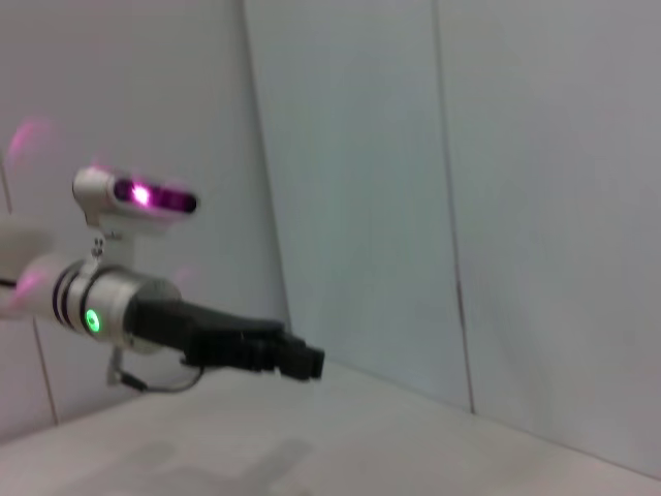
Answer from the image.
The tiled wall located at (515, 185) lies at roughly 57 cm from the camera.
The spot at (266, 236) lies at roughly 100 cm from the camera.
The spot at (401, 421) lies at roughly 71 cm from the camera.
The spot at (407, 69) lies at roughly 65 cm from the camera.
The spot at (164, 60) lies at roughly 87 cm from the camera.
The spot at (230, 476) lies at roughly 65 cm from the camera.
